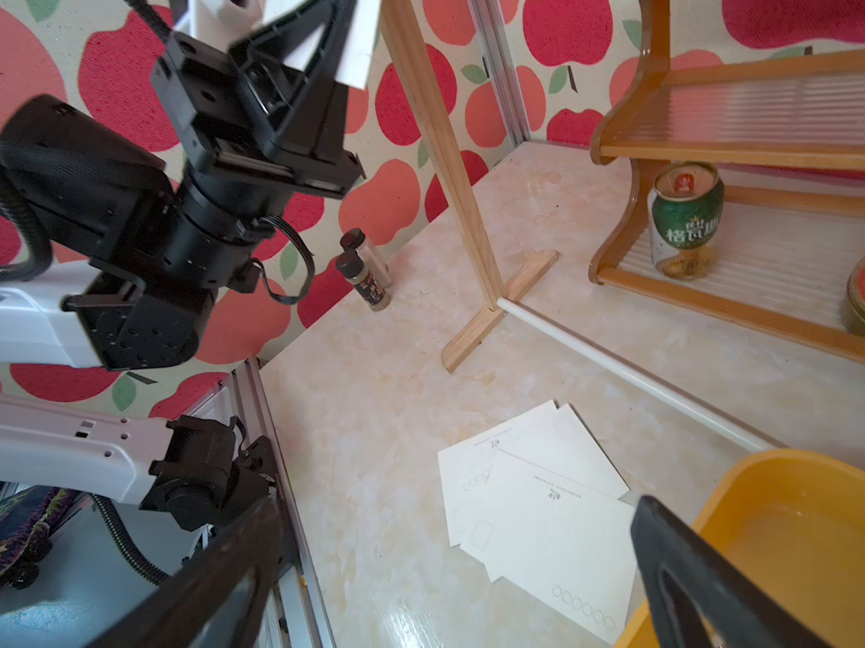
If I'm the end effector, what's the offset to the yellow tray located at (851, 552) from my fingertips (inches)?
Right: 10 inches, down: 6 inches, forward: 3 inches.
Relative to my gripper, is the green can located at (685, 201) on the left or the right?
Right.
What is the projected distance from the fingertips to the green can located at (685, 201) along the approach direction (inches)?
Roughly 11 inches.
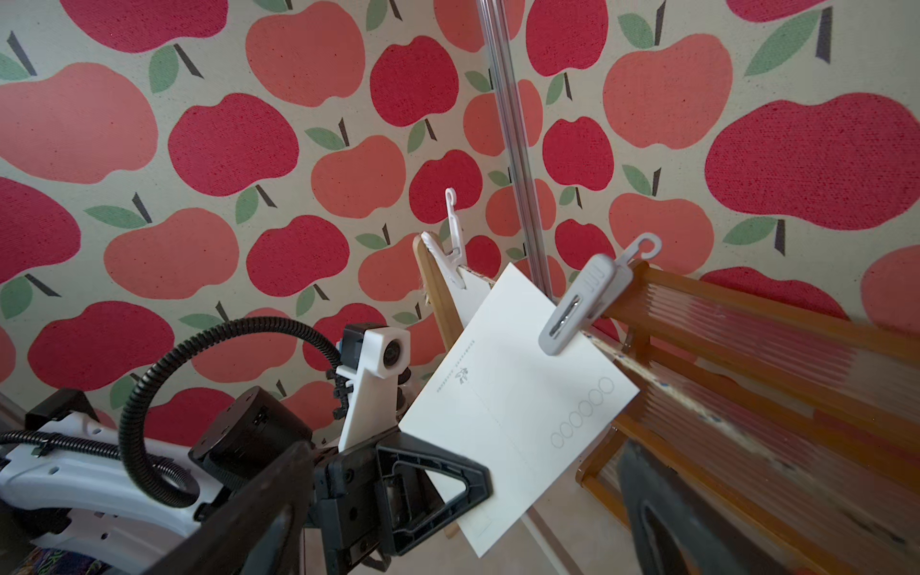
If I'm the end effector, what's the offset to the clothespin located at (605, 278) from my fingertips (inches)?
Right: 3 inches, up: 1 inch, forward: 3 inches.
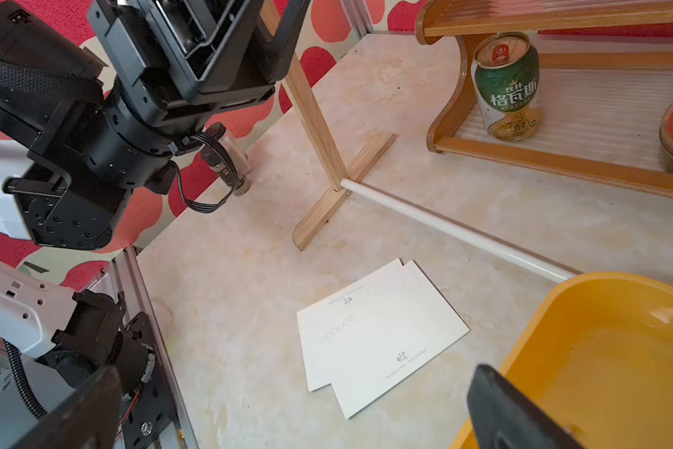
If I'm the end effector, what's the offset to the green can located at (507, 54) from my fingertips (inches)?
Right: 9 inches, up: 1 inch, forward: 13 inches.
